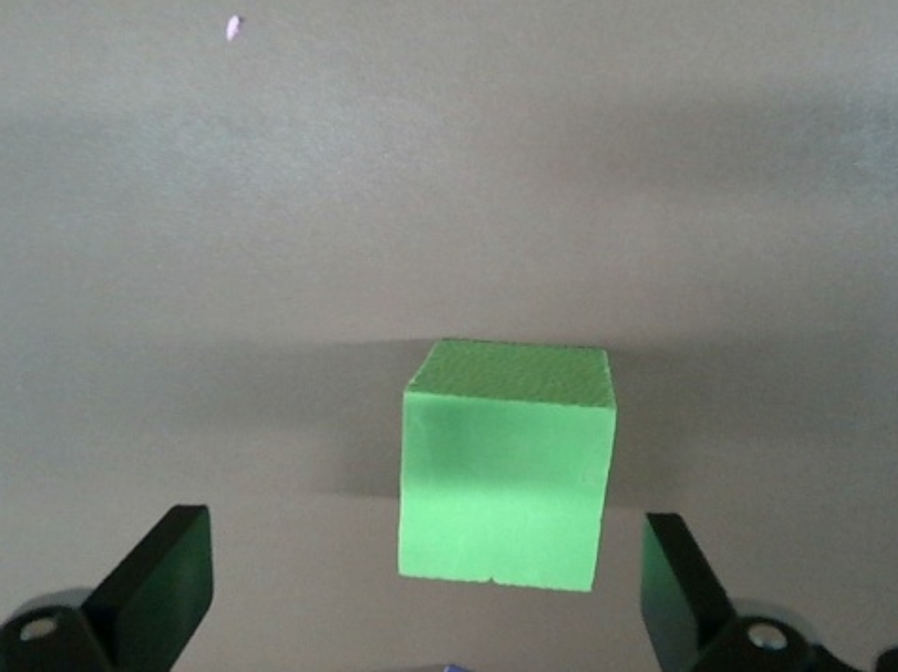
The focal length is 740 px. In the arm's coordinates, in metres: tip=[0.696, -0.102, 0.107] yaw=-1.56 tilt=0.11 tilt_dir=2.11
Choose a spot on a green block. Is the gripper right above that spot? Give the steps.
Green block: at (508, 421)
Where the gripper would land: (455, 459)
Error right in the picture ≈ 0.016 m
Error up in the picture ≈ 0.012 m
Picture right, in the arm's axes = (cos(yaw), sin(yaw)) = (cos(-1.56), sin(-1.56)) = (0.011, -1.000)
Picture up, in the arm's axes = (-sin(yaw), cos(yaw)) = (1.000, 0.011)
Move = error right × picture right + error up × picture up = 0.016 × (0.011, -1.000) + 0.012 × (1.000, 0.011) = (0.012, -0.016) m
New position = tip + move = (0.696, -0.102) + (0.012, -0.016) = (0.708, -0.118) m
Length of the move = √(0.012² + (-0.016)²) = 0.02000 m
Lined up (within 0.02 m)? 0.02000 ≥ 0.02, so no
